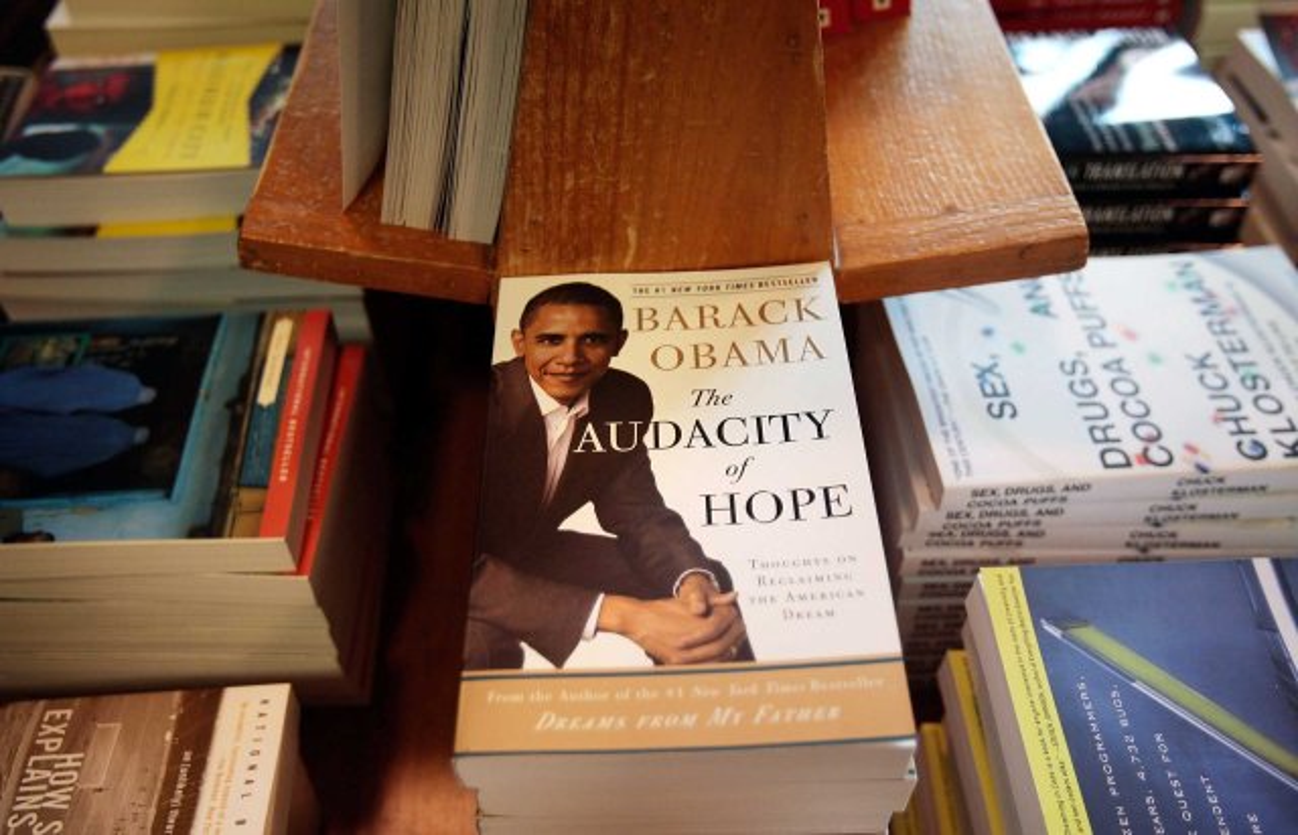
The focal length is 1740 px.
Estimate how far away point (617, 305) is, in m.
0.698
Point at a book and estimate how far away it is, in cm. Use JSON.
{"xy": [1134, 114], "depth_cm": 90.9}
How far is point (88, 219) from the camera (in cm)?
88.8
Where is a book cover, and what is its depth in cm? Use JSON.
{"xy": [678, 536], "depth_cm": 64.0}
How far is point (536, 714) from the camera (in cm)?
60.8
